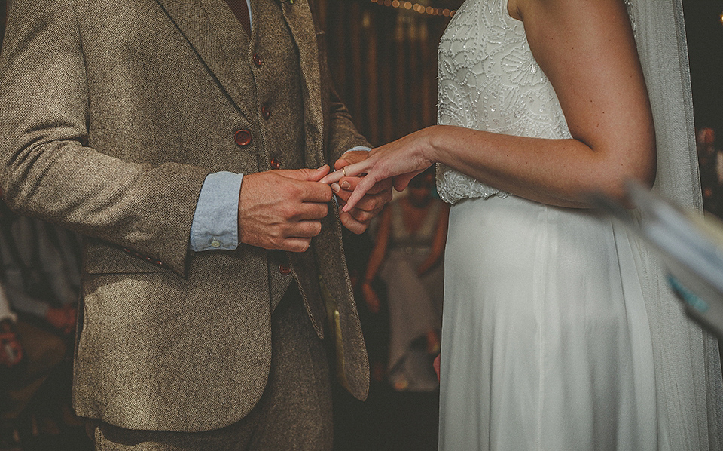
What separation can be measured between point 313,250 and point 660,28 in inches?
36.2

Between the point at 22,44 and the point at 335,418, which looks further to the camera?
the point at 335,418

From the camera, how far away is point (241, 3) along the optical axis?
4.37ft

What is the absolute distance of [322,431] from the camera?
147 cm

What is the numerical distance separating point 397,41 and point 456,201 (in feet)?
13.8

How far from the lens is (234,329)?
123 cm

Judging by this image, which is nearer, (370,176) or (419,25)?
(370,176)

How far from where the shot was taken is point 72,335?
3.20 m

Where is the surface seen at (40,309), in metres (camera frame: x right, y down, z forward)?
(-1.83, 0.48, 3.15)

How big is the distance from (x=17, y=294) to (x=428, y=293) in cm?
284

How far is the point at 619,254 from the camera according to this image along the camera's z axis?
3.83 ft

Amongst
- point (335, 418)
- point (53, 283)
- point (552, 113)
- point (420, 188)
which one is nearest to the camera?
point (552, 113)

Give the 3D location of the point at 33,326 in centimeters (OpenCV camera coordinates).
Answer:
(-186, 57, 313)

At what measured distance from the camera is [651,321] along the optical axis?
1113mm

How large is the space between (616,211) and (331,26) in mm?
4806

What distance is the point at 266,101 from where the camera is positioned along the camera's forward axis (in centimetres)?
128

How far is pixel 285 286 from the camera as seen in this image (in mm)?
1327

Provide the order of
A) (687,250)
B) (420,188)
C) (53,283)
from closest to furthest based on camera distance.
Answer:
(687,250), (53,283), (420,188)

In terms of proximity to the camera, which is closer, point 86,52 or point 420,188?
point 86,52

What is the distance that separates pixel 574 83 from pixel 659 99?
29cm

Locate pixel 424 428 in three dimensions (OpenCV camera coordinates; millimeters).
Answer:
(417, 1344, 3656)

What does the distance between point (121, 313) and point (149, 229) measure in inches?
8.2

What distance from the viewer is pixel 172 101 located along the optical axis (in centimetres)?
120
